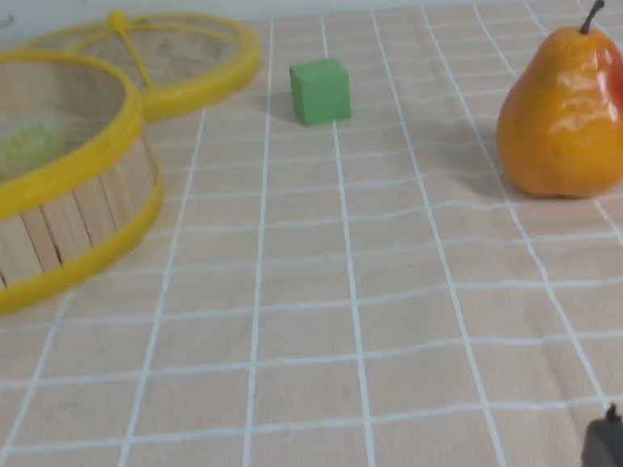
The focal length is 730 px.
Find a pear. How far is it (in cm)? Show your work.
Position in the image: (571, 119)
Edges: (538, 49), (598, 194)
Span in the image = √((598 - 538)² + (194 - 49)²) = 157 px
Real span ≈ 8.7 cm
Depth = focal length · real span / span in the image = 730 · 8.7 / 157 = 40.5 cm
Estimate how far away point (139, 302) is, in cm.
38.0
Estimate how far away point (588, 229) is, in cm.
40.5
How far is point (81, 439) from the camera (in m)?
0.306
